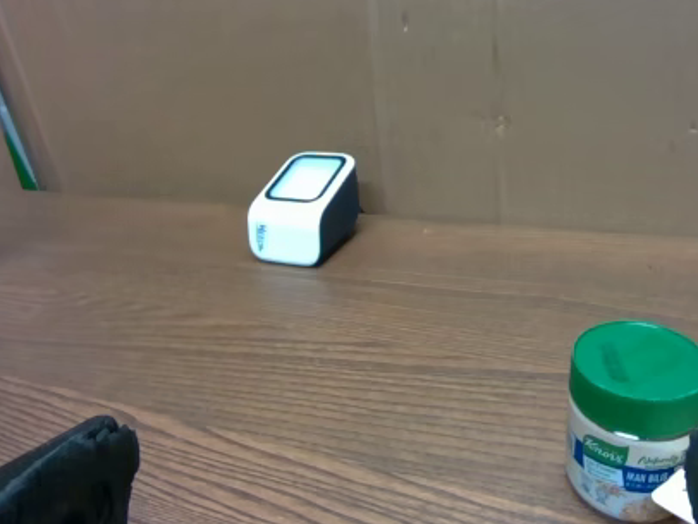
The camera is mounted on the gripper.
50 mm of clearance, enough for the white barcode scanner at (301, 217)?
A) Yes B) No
B) No
